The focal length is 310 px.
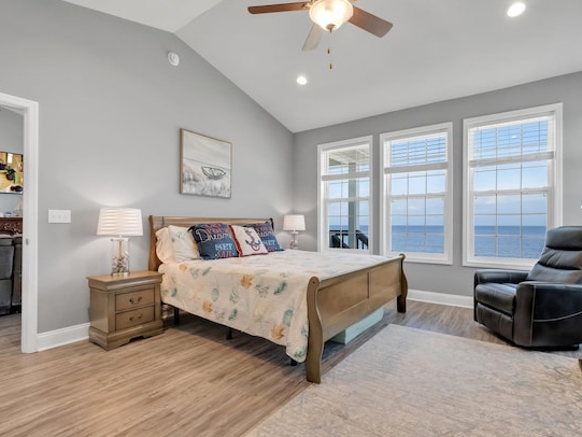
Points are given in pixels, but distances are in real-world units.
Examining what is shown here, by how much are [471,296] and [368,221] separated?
6.04ft

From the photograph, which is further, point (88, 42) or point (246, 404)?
point (88, 42)

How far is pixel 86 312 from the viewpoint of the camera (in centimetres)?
325

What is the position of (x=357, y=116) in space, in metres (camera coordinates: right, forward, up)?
(1.11, 5.12, 1.68)

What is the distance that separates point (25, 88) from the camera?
9.52 feet

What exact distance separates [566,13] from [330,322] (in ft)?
11.8

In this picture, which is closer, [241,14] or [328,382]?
[328,382]

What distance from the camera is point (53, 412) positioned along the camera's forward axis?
1.95 m

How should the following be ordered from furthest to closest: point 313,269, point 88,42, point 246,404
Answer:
point 88,42, point 313,269, point 246,404

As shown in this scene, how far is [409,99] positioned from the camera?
448cm

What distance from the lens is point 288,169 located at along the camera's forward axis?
5943 millimetres

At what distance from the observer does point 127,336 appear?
3005mm

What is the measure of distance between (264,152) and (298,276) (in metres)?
3.41

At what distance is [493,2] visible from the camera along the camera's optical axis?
9.42 ft

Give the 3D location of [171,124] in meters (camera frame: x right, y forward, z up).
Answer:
(-1.49, 4.02, 1.18)

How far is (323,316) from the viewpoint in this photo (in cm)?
234

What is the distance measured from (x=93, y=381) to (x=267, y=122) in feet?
14.3

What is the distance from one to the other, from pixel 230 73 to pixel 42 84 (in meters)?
2.34

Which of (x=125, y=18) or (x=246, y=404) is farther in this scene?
(x=125, y=18)

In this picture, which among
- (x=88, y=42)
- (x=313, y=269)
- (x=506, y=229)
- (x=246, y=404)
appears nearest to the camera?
(x=246, y=404)

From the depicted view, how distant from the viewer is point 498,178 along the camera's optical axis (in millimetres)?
4065

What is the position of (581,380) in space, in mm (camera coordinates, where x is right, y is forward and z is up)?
(2105, 2147, -1173)

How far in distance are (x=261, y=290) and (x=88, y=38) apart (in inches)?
122
